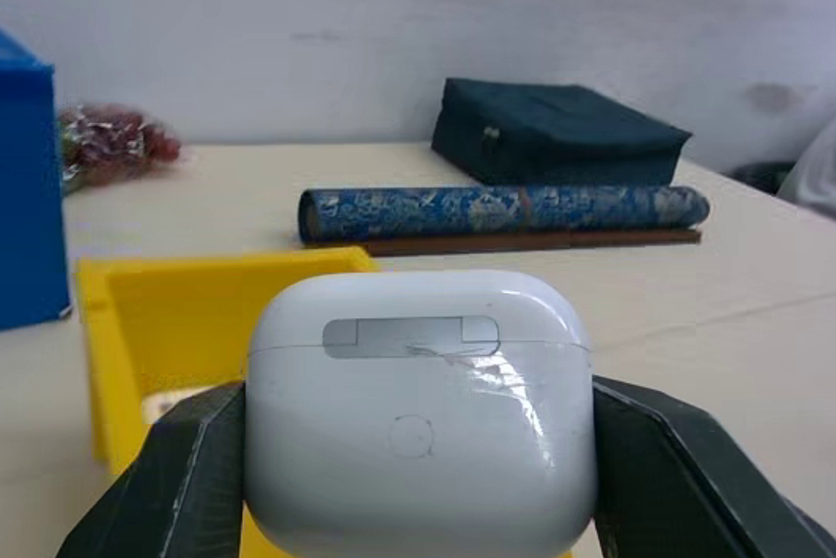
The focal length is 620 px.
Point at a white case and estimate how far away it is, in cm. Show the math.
Position in the image: (421, 420)
Endpoints: (247, 421), (592, 421)
Size in the image = 592 - 247 = 345 px
Real size ≈ 5.0 cm
Depth = focal length × real size / size in the image = 620 × 5.0 / 345 = 9.0 cm
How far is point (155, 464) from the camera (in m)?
0.073
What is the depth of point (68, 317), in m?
0.362
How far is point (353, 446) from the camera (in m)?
0.088
